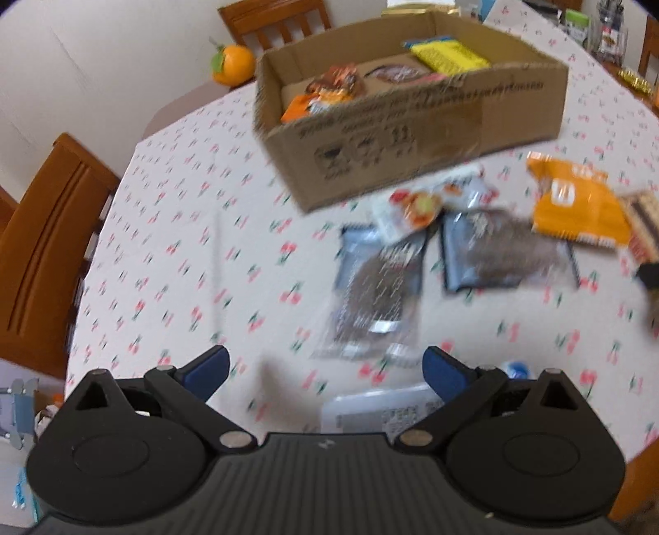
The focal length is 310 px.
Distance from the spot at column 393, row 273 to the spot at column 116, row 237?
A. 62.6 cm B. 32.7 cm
B. 32.7 cm
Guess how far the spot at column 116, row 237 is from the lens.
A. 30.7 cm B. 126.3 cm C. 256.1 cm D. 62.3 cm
A. 30.7 cm
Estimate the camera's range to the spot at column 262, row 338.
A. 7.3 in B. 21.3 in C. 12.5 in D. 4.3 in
A. 7.3 in
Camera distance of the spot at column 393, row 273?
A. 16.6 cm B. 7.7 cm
A. 16.6 cm
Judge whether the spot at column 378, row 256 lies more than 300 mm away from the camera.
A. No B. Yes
A. No
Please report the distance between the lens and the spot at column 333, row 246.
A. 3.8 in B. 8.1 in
B. 8.1 in
